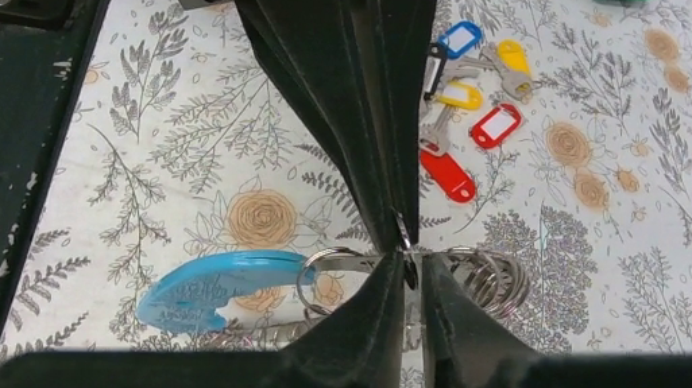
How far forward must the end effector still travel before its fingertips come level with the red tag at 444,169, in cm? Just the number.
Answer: 16.8
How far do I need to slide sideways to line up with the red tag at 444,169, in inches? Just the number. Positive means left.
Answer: -0.8
